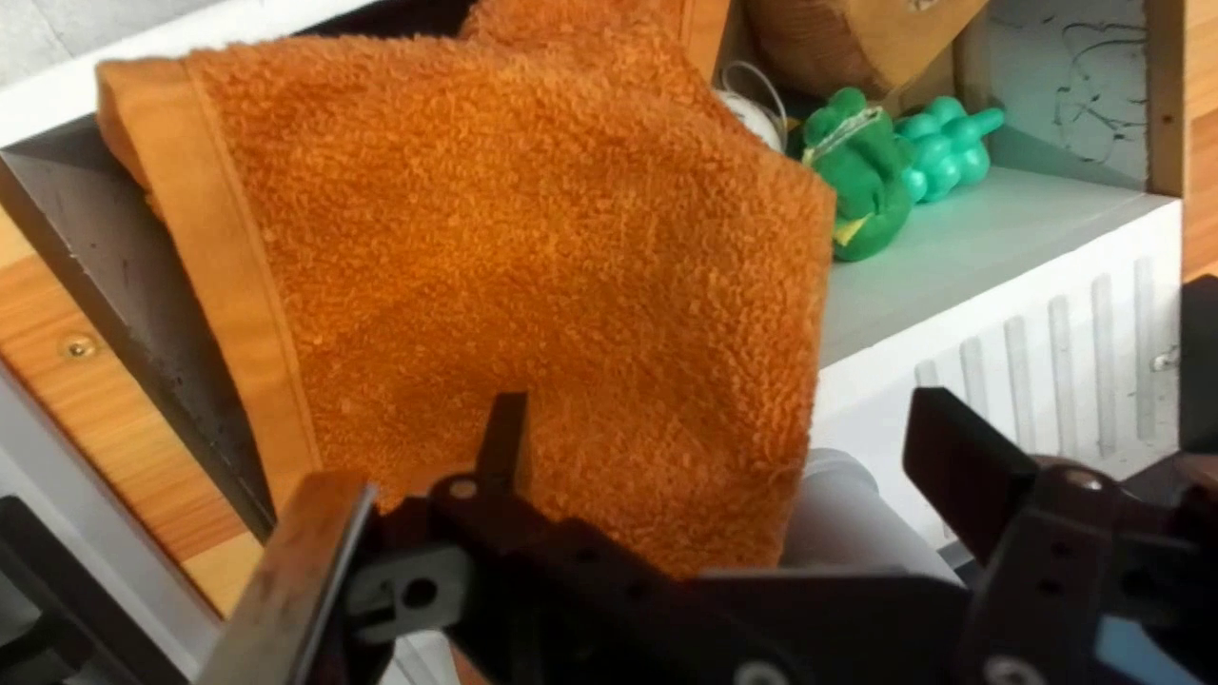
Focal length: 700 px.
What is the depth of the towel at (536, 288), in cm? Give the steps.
True size ≈ 13.8 cm
Edges: (192, 288), (826, 288)
Size in the image = 826 - 192 = 634 px
Depth = focal length * true size / size in the image = 700 * 13.8 / 634 = 15.2 cm
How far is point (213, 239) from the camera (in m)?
0.148
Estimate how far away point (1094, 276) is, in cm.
23.7
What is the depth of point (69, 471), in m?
0.171
